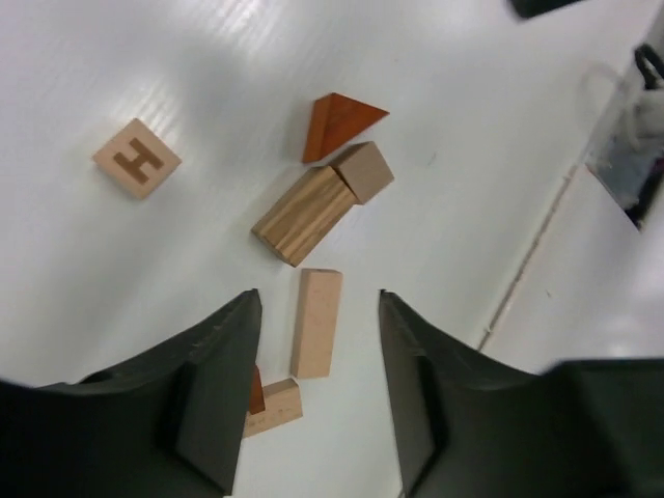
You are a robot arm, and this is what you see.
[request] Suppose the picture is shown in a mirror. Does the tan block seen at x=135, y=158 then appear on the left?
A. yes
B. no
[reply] B
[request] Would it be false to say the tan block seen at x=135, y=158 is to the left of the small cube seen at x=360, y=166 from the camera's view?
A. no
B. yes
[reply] A
